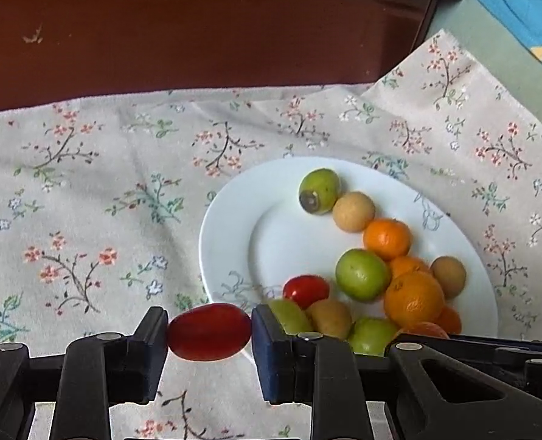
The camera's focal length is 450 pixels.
how far the spot at (369, 276) from the cherry tomato at pixel (208, 332)
No need to be exact.
Answer: Close to 14 cm.
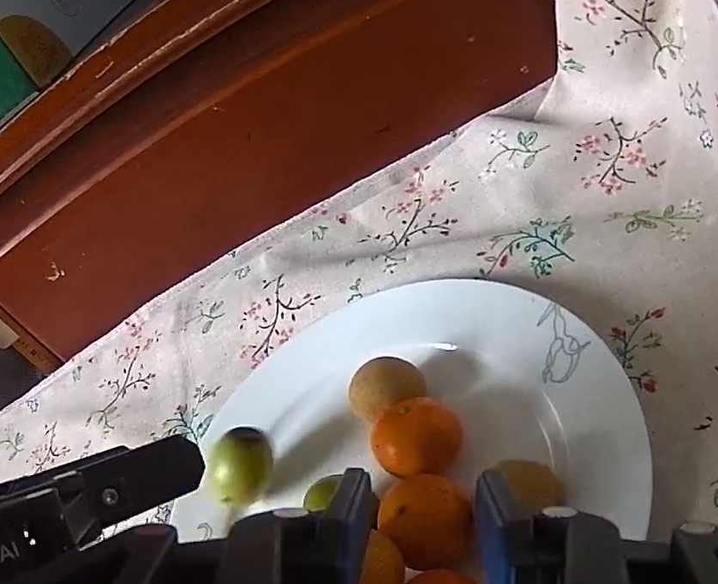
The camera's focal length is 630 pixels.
how far the spot at (78, 166) from the spot at (529, 424)
No need to be exact.
Answer: Close to 28 cm.
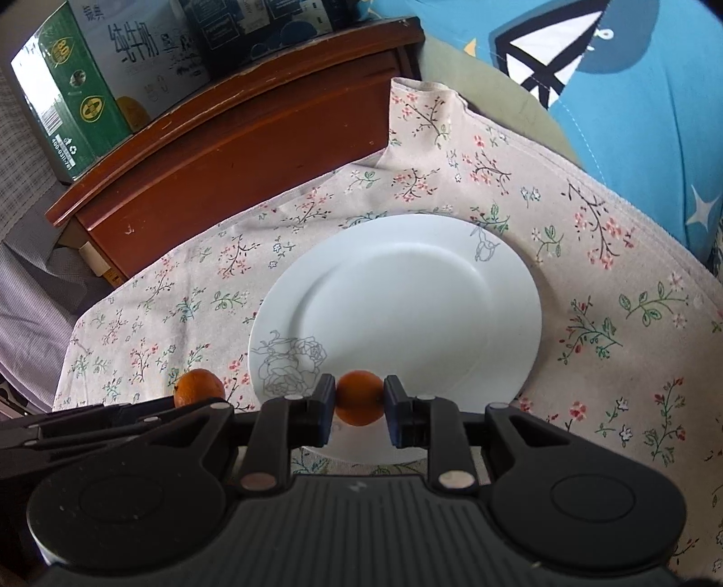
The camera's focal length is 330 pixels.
how far the spot at (528, 516) from the plate at pixel (406, 294)
No need to be exact.
Answer: Close to 20 cm.
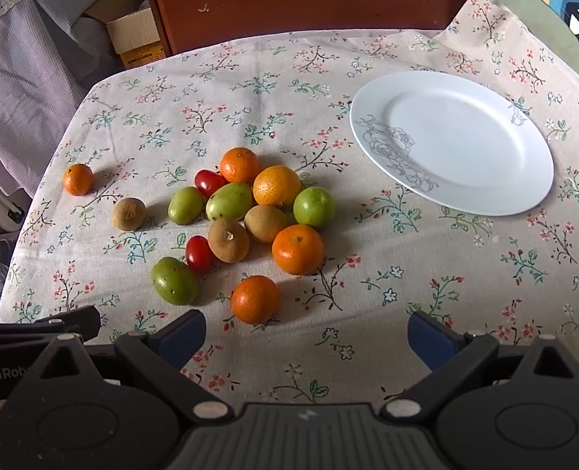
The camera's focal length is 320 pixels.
how far the floral tablecloth at pixel (399, 293) from the white plate at pixel (526, 200)
No need to be exact.
Answer: Close to 14 cm.
